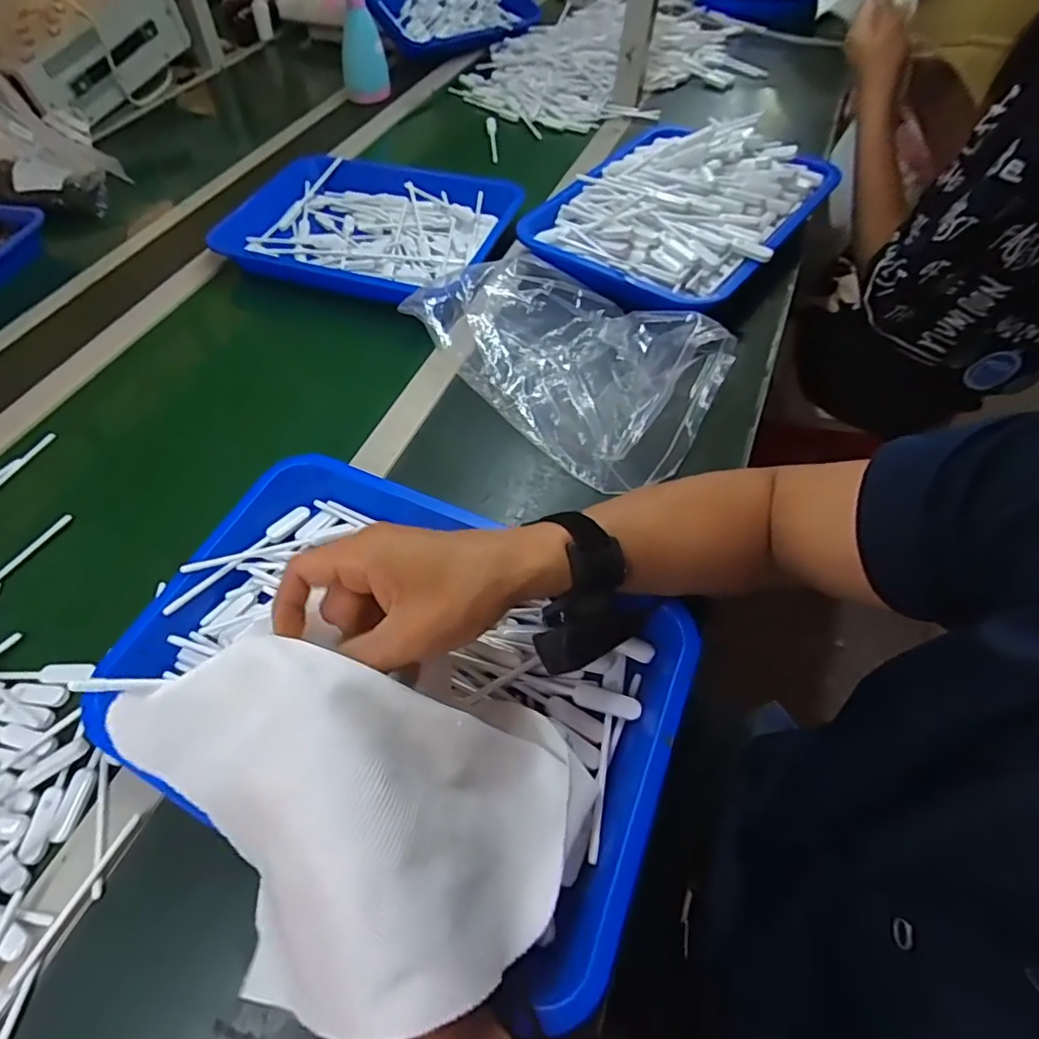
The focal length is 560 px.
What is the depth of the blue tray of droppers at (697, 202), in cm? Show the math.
Edge pixels: (518, 238), (837, 171)
Actual size ≈ 40.3 cm
Size in the image = sqrt((837 - 518)^2 + (238 - 171)^2) = 326 px
Depth = focal length * actual size / size in the image = 560 * 40.3 / 326 = 69.2 cm
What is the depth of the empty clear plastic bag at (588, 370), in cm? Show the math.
Edge pixels: (406, 299), (693, 442)
Actual size ≈ 32.8 cm
Size in the image = sqrt((693 - 406)^2 + (442 - 299)^2) = 321 px
Depth = focal length * actual size / size in the image = 560 * 32.8 / 321 = 57.2 cm
